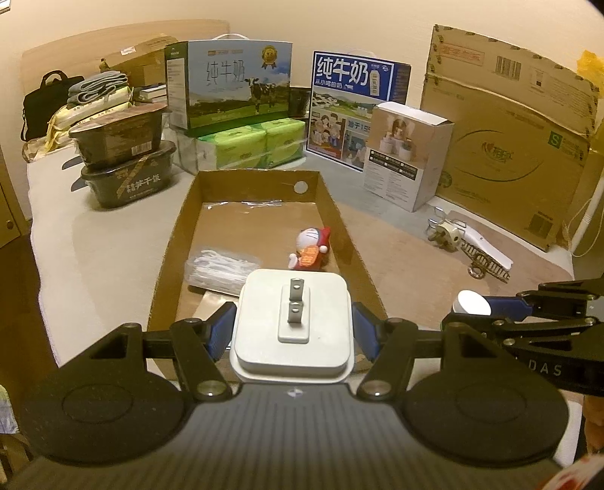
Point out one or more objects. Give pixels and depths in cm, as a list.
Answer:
- Doraemon toy (312, 249): 34.7 cm
- big cardboard box (510, 147): 42.4 cm
- white box (406, 162): 48.6 cm
- open cardboard tray (172, 245): 30.3 cm
- white plug adapter (293, 324): 12.2 cm

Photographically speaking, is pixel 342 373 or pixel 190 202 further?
pixel 190 202

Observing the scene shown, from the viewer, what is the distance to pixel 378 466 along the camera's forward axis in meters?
0.04

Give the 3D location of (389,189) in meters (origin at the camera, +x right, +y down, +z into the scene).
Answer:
(0.190, -0.098, 0.537)

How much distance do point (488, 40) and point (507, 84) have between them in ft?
0.34

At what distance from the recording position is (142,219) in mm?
445

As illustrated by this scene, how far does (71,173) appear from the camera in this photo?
0.59m

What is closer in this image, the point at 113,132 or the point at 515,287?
the point at 515,287

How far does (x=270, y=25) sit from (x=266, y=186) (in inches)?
56.48

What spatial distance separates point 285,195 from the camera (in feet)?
1.64

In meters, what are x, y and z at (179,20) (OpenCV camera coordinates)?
(-0.677, -1.288, 1.180)

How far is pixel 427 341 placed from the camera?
0.274ft

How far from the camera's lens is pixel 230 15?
1.42 m

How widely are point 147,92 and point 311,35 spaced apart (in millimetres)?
872

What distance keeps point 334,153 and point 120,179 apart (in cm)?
50.2

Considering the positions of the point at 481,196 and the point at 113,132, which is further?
the point at 481,196

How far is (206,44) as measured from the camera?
419 mm

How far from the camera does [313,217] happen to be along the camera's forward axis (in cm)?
47.4
